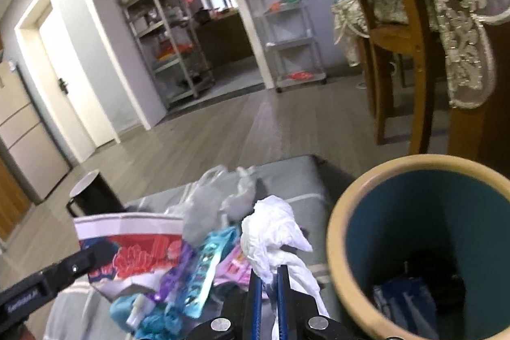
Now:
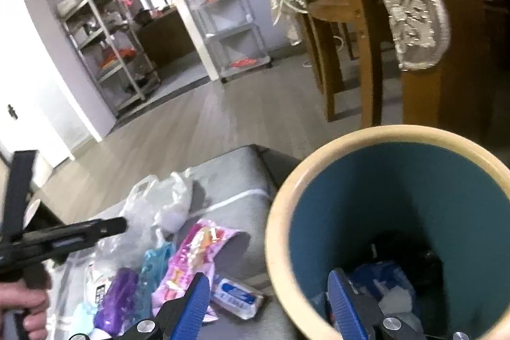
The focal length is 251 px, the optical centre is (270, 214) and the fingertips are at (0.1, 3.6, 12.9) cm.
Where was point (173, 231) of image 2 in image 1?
[237, 218]
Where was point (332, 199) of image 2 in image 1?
[381, 213]
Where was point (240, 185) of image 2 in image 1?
[303, 188]
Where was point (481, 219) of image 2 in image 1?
[504, 247]
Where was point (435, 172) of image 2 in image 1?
[470, 201]
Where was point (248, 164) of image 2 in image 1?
[310, 171]
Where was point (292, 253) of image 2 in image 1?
[348, 250]
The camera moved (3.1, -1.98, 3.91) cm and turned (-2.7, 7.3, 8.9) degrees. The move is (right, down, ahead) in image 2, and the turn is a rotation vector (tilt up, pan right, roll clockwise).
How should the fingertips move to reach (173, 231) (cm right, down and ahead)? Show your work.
Match in image 1: (237, 218)
Lens distortion: too large to triangulate
Depth ≈ 29.3 cm
Right of the camera ≈ -11.9 cm
Down from the camera ≈ 2.1 cm
Offset = (right, down, depth) - fingertips = (-11.9, 2.1, 29.3) - (0.1, 3.6, 12.9) = (-12.0, -1.5, 16.4) cm
Between the fingers? no
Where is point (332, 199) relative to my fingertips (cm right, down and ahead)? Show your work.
Match in image 1: (381, 213)
Lens distortion: too large to triangulate
Depth ≈ 29.1 cm
Right of the camera = (x - centre x) × depth / focal length = (332 - 270) × 29.1 / 251 = 7.2 cm
Down from the camera = (y - centre y) × depth / focal length = (199 - 214) × 29.1 / 251 = -1.7 cm
Offset = (right, down, depth) - fingertips = (7.2, -1.7, 29.1) - (0.1, 3.6, 12.9) = (7.1, -5.3, 16.2) cm
Between the fingers? no
